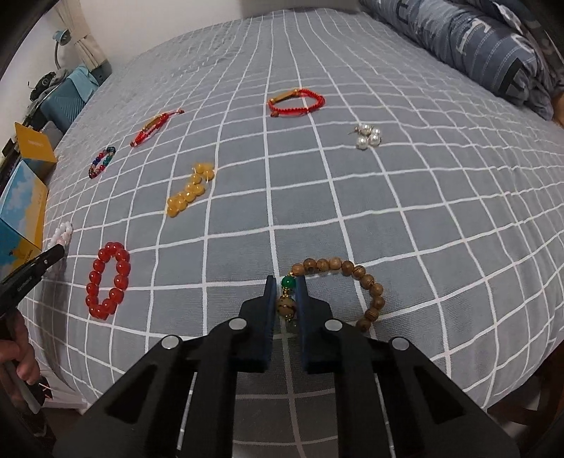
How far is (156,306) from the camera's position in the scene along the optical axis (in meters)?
0.13

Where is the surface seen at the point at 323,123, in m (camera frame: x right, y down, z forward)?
(0.037, -0.113, 0.208)

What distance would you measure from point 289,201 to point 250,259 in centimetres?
5.3

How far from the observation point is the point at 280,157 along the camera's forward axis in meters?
0.19

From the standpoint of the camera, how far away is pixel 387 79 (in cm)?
27.5

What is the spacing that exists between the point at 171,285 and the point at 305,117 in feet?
0.68

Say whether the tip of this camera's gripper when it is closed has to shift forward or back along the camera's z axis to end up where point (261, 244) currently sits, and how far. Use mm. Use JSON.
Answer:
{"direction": "forward", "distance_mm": 20}

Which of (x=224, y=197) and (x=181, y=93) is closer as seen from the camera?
(x=224, y=197)

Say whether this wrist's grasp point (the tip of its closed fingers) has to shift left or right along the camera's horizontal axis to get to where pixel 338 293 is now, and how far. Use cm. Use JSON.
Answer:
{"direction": "right", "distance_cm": 2.9}

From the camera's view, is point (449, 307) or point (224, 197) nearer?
point (449, 307)

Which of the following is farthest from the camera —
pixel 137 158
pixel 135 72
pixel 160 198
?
pixel 135 72

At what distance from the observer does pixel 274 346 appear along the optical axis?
11.2cm

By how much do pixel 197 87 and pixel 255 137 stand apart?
27.0 centimetres

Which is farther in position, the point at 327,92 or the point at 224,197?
the point at 327,92

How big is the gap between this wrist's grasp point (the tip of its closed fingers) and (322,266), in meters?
0.03

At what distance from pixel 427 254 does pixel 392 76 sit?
1.111ft

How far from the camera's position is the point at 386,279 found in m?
0.13

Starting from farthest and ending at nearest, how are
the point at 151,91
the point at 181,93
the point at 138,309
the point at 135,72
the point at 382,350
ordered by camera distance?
1. the point at 135,72
2. the point at 151,91
3. the point at 181,93
4. the point at 138,309
5. the point at 382,350

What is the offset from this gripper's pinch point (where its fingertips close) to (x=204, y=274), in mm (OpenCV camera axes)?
(-60, -5, 12)

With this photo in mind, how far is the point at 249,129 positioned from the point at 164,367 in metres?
0.23

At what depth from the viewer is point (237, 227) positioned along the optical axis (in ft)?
0.52

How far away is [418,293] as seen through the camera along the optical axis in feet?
0.39

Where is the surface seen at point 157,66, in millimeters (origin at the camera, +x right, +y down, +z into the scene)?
(-529, -658, 565)

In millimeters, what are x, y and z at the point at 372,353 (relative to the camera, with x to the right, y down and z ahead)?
(29, 42, 62)

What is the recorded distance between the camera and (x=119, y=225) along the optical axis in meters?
0.18

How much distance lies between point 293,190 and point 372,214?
6.4 cm

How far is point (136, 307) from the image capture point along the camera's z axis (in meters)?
0.13
